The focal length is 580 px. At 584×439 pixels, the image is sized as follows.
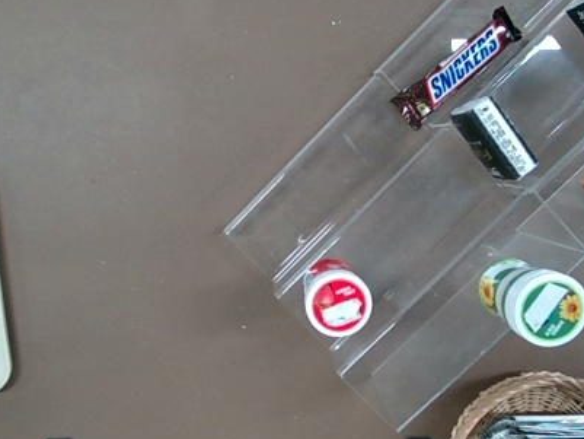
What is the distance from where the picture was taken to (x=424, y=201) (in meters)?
0.624

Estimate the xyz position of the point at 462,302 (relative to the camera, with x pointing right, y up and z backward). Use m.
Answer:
(0.171, -0.084, -0.581)

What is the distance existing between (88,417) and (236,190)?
1.014 ft

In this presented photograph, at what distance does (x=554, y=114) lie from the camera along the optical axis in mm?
607

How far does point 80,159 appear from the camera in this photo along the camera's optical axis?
614mm

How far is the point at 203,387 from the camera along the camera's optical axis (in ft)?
2.106

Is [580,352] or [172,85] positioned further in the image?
[580,352]

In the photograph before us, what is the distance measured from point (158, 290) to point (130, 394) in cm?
12.5

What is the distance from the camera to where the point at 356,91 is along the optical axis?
1.998 feet

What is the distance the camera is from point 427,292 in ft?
1.990

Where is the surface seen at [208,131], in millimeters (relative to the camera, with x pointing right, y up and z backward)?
(-88, 92, -612)

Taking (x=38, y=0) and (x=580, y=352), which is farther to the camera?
(x=580, y=352)

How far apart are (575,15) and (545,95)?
11.7cm

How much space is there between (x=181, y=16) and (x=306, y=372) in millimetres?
403

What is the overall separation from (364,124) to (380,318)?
203 mm

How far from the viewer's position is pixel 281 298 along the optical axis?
616 mm

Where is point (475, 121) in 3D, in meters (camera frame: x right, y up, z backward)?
(0.136, 0.072, -0.437)

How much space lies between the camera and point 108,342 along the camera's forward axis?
63.6 centimetres

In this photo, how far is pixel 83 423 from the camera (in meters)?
0.644

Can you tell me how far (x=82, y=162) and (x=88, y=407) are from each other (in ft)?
0.902
